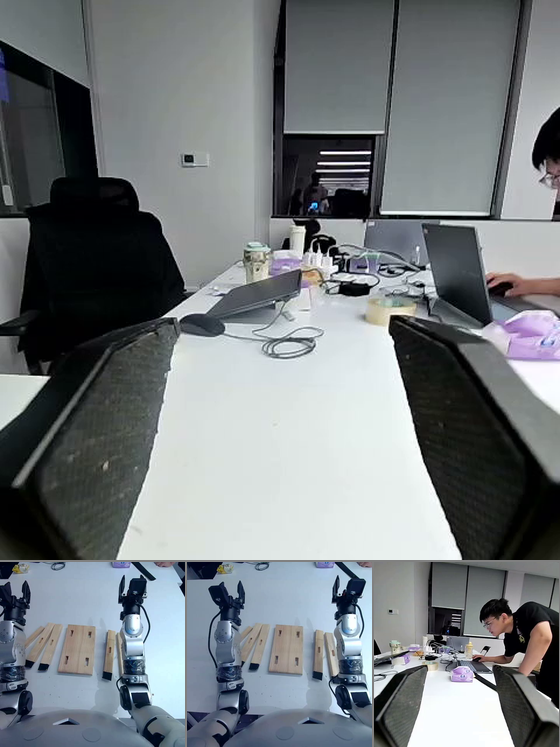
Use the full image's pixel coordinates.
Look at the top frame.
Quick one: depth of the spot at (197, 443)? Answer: Around 377 millimeters.
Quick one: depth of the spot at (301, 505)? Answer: Around 298 millimeters.
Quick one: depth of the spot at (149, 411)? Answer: Around 81 millimeters.
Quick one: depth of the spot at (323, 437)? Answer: Around 394 millimeters.
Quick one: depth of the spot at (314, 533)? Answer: Around 271 millimeters.
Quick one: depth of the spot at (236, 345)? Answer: Around 671 millimeters.
